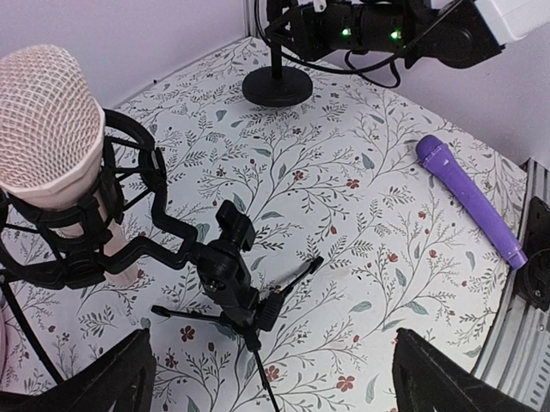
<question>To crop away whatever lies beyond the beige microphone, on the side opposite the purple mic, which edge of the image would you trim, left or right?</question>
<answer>Left</answer>
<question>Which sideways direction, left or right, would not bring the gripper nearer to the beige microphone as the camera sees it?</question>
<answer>Right</answer>
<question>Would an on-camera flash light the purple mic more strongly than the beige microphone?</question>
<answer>No</answer>
